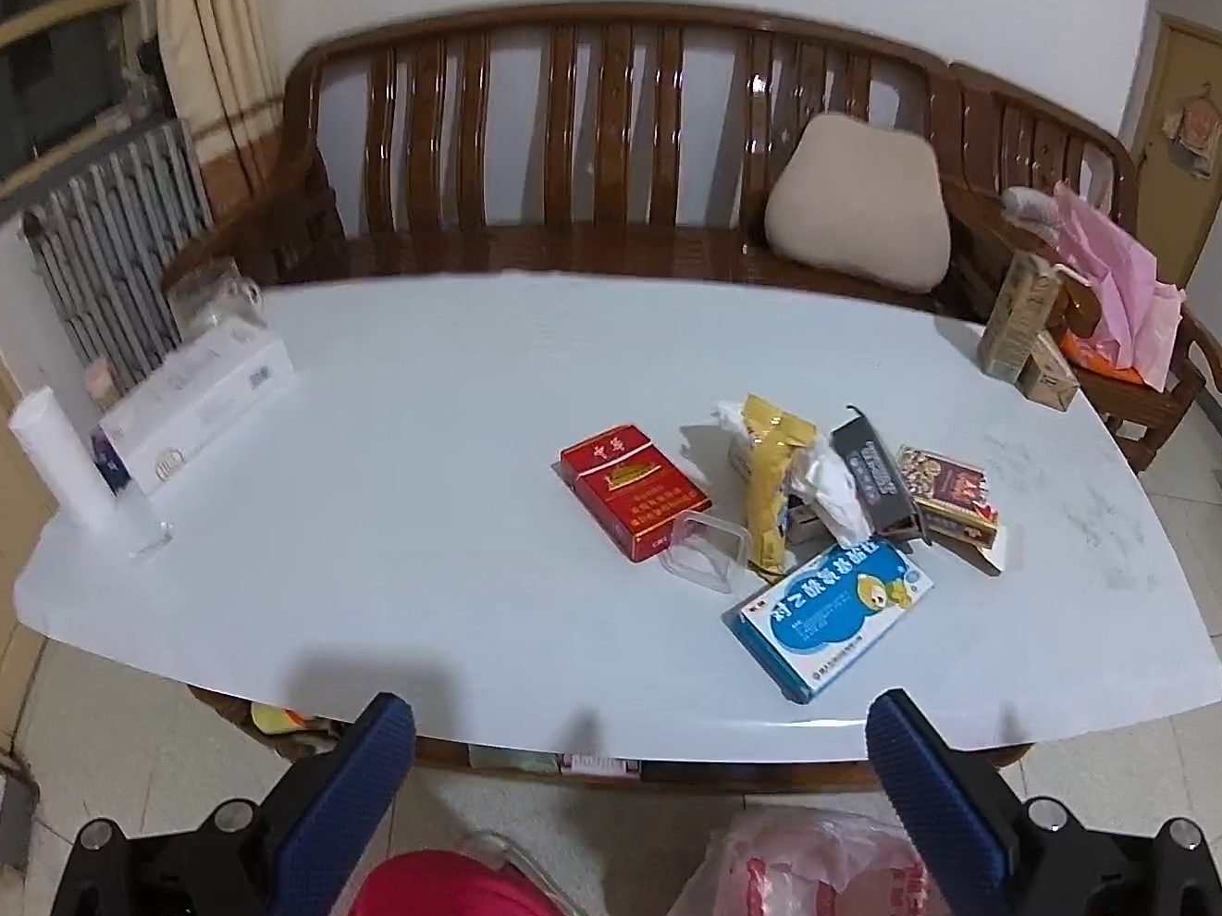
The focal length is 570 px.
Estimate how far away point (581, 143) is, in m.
1.118
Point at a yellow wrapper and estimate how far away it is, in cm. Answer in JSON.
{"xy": [772, 469], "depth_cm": 28.3}
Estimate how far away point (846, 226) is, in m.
1.024
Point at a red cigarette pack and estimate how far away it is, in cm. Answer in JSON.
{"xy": [634, 488], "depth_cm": 34.5}
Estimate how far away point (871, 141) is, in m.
0.967
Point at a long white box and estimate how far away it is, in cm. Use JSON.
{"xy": [200, 404], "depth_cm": 36.8}
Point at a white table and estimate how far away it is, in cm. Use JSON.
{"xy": [422, 432], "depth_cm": 40.1}
